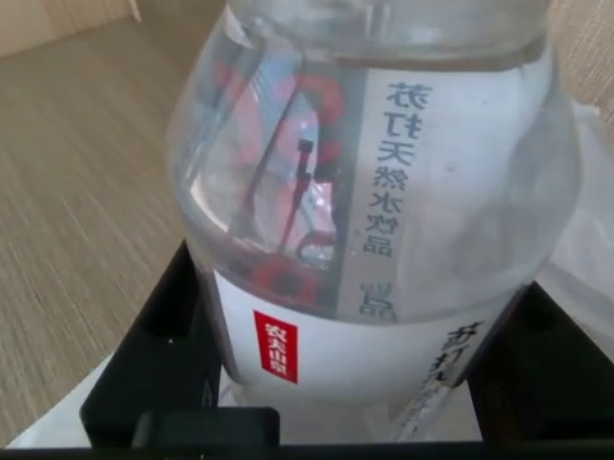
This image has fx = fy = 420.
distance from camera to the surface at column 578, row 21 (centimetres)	24.6
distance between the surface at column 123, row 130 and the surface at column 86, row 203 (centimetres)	7.6
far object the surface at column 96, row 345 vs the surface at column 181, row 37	surface at column 181, row 37
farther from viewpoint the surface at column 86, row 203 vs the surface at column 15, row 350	surface at column 86, row 203
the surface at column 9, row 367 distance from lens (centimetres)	20.5
